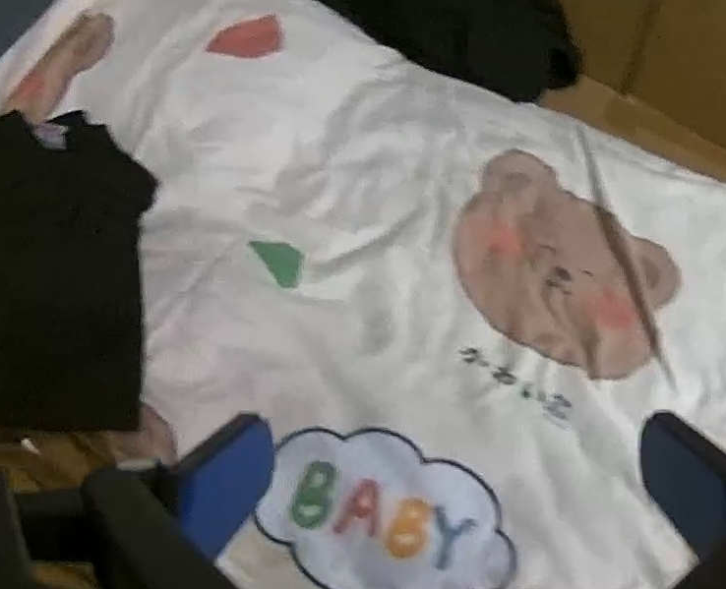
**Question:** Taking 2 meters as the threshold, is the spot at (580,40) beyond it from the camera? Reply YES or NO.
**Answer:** NO

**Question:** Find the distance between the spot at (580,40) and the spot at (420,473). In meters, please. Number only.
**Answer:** 0.540

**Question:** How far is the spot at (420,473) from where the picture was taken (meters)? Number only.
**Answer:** 0.514

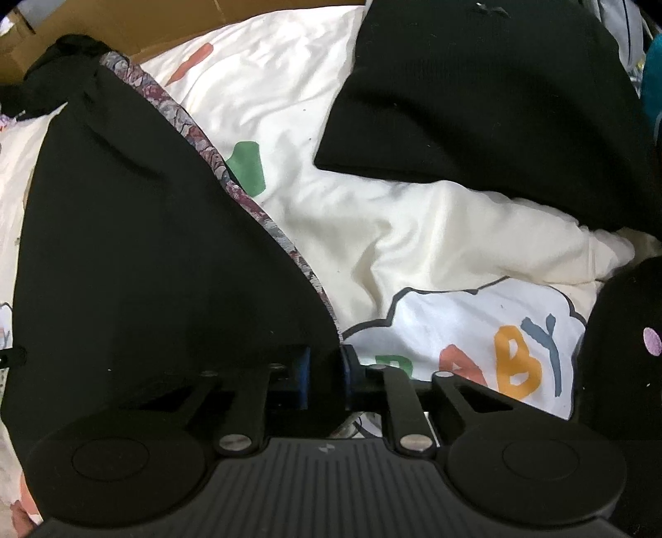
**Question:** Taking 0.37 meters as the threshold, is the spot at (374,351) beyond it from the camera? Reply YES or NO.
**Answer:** NO

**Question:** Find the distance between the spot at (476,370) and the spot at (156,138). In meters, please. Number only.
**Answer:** 0.304

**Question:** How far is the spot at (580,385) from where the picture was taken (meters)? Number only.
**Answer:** 0.137

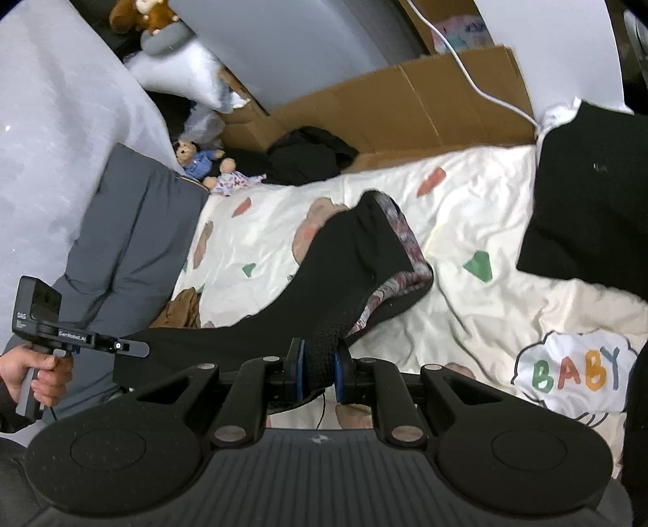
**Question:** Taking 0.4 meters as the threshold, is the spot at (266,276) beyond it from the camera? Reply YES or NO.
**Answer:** YES

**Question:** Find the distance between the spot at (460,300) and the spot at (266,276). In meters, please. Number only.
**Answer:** 0.455

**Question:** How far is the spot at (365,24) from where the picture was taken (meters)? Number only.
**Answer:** 0.552

